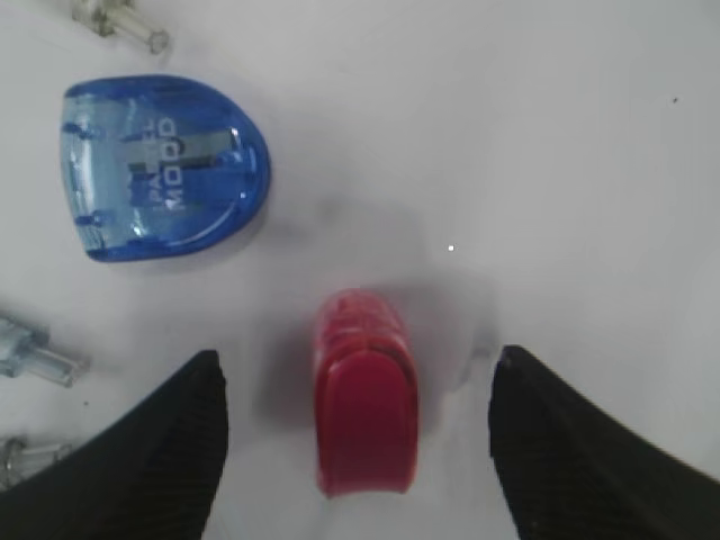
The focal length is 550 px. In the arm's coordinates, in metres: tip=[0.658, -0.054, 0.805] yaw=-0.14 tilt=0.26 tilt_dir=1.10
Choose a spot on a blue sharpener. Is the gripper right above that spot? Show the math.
Blue sharpener: at (163, 169)
Going straight down, the gripper lands at: (357, 364)
Offset right in the picture ≈ -0.038 m
Offset up in the picture ≈ 0.043 m
Picture right, in the arm's axes = (cos(yaw), sin(yaw)) = (cos(-0.14), sin(-0.14)) = (0.990, -0.140)
Picture up, in the arm's axes = (-sin(yaw), cos(yaw)) = (0.140, 0.990)
Move = offset right × picture right + offset up × picture up = -0.038 × (0.990, -0.140) + 0.043 × (0.140, 0.990) = (-0.032, 0.048) m
New position = tip + move = (0.658, -0.054) + (-0.032, 0.048) = (0.626, -0.006) m
Distance to move = √((-0.032)² + 0.048²) = 0.058 m
Lined up (within 0.02 m)? 0.058 ≥ 0.02, so no
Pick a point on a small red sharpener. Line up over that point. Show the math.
Small red sharpener: at (362, 406)
Going straight down, the gripper lands at: (357, 364)
Offset right in the picture ≈ -0.001 m
Offset up in the picture ≈ 0.002 m
Picture right, in the arm's axes = (cos(yaw), sin(yaw)) = (cos(-0.14), sin(-0.14)) = (0.990, -0.140)
Picture up, in the arm's axes = (-sin(yaw), cos(yaw)) = (0.140, 0.990)
Move = offset right × picture right + offset up × picture up = -0.001 × (0.990, -0.140) + 0.002 × (0.140, 0.990) = (-0.001, 0.002) m
New position = tip + move = (0.658, -0.054) + (-0.001, 0.002) = (0.657, -0.052) m
Distance to move = √((-0.001)² + 0.002²) = 0.002 m
Lined up to begin with (within 0.02 m)? 0.002 < 0.02, so yes
